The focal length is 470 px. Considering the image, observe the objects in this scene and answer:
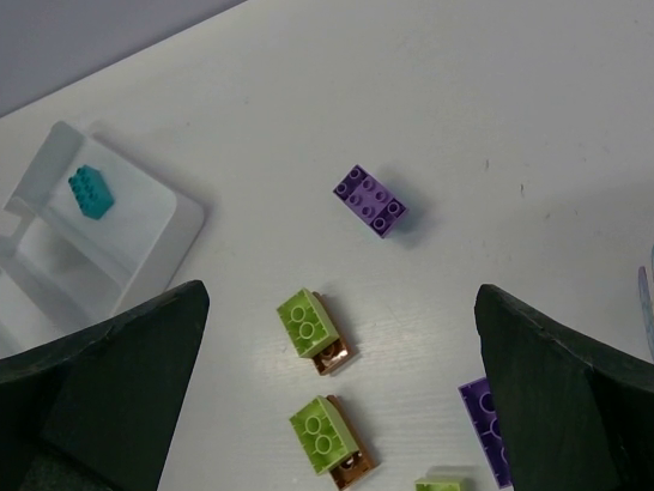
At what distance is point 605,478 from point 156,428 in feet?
0.33

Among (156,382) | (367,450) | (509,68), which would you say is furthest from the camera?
(509,68)

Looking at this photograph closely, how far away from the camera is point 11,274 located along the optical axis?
585 mm

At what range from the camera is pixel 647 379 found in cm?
7.3

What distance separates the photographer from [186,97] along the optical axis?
561mm

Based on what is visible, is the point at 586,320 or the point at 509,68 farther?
the point at 509,68

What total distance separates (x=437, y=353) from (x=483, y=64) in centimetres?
25.2

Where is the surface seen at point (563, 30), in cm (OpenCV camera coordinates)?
(19.7, -18.0, 37.5)

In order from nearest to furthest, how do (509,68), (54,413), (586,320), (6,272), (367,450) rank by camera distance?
1. (54,413)
2. (586,320)
3. (367,450)
4. (509,68)
5. (6,272)

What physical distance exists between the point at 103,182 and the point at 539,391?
586mm

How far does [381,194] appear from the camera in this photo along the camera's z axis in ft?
1.22

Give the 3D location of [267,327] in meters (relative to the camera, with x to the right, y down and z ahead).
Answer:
(-0.053, 0.074, 0.431)

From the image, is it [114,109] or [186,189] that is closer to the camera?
[186,189]

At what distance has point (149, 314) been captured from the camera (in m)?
0.12

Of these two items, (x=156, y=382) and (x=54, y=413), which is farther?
(x=156, y=382)

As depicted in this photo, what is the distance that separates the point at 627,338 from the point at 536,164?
0.14 meters

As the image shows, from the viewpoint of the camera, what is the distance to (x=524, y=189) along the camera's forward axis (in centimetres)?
35.9

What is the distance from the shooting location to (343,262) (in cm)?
41.4

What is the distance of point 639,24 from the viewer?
349mm

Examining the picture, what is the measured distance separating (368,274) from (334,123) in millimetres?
156

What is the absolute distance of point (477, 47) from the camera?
0.41 meters

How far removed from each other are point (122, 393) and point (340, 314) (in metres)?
0.31

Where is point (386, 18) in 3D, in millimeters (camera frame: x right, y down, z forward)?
(59, -226, 459)
